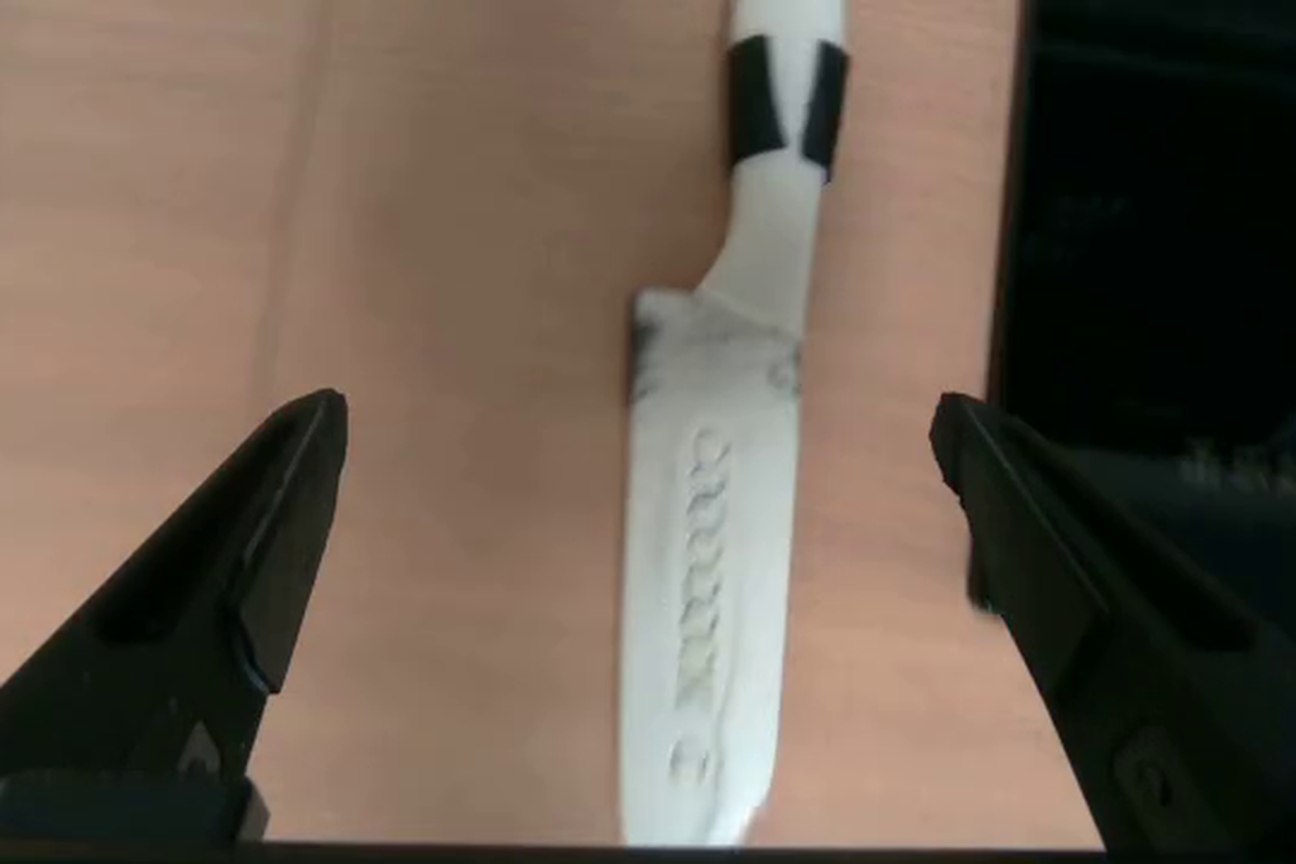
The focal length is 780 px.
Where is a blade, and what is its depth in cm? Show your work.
Position in the image: (716, 363)
Edges: (624, 566), (787, 573)
Size in the image = sqrt((787 - 624)**2 + (573 - 566)**2) = 163 px
Real size ~ 4.5 cm
Depth = focal length * real size / size in the image = 780 * 4.5 / 163 = 21.5 cm
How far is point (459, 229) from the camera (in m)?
0.231
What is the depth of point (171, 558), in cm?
9.2
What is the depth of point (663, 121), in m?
0.237
